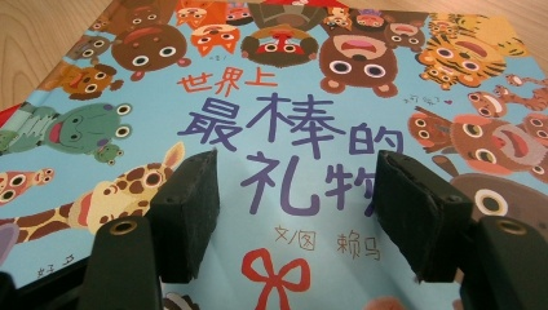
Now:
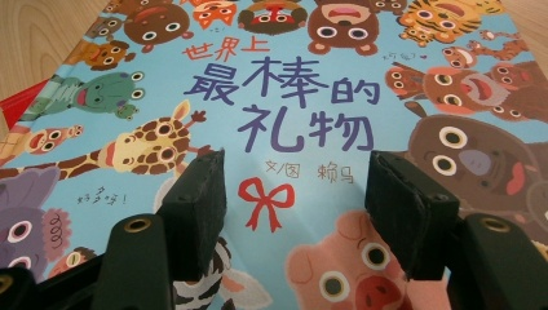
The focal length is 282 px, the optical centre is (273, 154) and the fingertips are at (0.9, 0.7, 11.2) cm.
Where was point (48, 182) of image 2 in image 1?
[2, 246]
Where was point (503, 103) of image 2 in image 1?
[542, 163]
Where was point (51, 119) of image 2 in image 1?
[14, 159]
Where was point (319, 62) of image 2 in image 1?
[334, 103]
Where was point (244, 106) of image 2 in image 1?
[249, 153]
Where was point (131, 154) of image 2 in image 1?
[110, 210]
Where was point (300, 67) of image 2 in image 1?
[312, 108]
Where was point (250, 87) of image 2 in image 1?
[255, 129]
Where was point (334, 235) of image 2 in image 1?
out of view
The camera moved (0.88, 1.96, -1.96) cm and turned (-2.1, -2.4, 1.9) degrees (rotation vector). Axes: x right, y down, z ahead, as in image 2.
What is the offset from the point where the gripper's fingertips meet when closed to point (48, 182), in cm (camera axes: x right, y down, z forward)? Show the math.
Match in image 1: (2, 246)
Lens distortion: small
With the camera's turn undone = (2, 246) rotated by (2.1, 2.4, -1.9) degrees = (30, 240)
Shift in y = 240 − 182 = 58 px
Pixels from centre = 240 − 154 = 86 px
Depth = (focal length × move down − pixels from centre × move ahead) ÷ shift = (282 × 1.96 − 86 × (-1.96)) ÷ 58 = (552.72 − (-168.56)) ÷ 58 = 721.28 ÷ 58 = 12.4 cm
Right of the camera = (x − centre x) × depth ÷ focal length = (48 − 273) × 12.4 ÷ 282 = -9.9 cm
Down from the camera = (y − centre y) × depth ÷ focal length = (182 − 154) × 12.4 ÷ 282 = 1.2 cm
Offset = (right, down, depth) − fingertips = (-9.9, 1.2, 12.4) − (0.9, 0.7, 11.2) = (-10.8, 0.5, 1.2) cm
If I closed now, would that point be between the fingertips? no
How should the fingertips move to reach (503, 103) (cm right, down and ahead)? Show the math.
Match in image 1: (542, 163)
Lens distortion: small
With the camera's turn undone = (542, 163) rotated by (2.1, 2.4, -1.9) degrees = (566, 143)
Shift in x = 566 − 503 = 63 px
Pixels from centre = 566 − 273 = 293 px
Depth = (focal length × move right − pixels from centre × move ahead) ÷ shift = (282 × 0.88 − 293 × (-1.96)) ÷ 63 = (248.16 − (-574.28)) ÷ 63 = 822.44 ÷ 63 = 13.1 cm
Right of the camera = (x − centre x) × depth ÷ focal length = (503 − 273) × 13.1 ÷ 282 = 10.7 cm
Down from the camera = (y − centre y) × depth ÷ focal length = (103 − 154) × 13.1 ÷ 282 = -2.4 cm
Offset = (right, down, depth) − fingertips = (10.7, -2.4, 13.1) − (0.9, 0.7, 11.2) = (9.8, -3.1, 1.9) cm
If I closed now, would that point be between the fingertips? no
